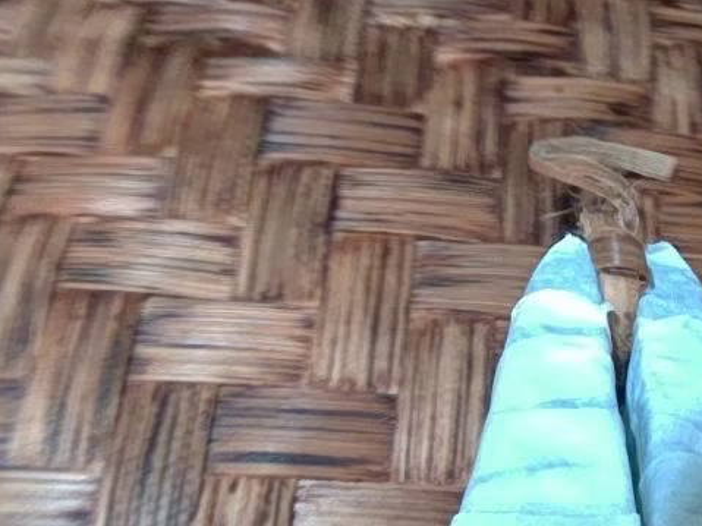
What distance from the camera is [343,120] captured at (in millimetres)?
177

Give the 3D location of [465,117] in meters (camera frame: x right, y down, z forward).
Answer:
(0.021, -0.026, 0.175)

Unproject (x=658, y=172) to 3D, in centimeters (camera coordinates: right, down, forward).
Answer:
(5.5, -1.6, 16.5)

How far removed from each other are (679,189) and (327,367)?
0.225ft

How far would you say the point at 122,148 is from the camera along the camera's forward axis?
0.177m

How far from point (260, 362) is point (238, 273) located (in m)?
0.017

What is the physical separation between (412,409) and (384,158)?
0.048m

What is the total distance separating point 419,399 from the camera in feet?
0.490

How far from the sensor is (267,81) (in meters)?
0.182

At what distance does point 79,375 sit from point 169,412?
0.052 ft

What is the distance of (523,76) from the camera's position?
17.9 cm

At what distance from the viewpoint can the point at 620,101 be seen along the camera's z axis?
17.5 centimetres

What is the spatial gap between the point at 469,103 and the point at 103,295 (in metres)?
0.072

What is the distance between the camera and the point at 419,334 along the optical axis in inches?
6.11

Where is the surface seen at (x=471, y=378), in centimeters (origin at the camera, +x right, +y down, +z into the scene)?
(1.9, 1.8, 15.0)

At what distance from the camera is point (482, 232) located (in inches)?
6.40

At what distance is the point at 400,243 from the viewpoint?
164 mm
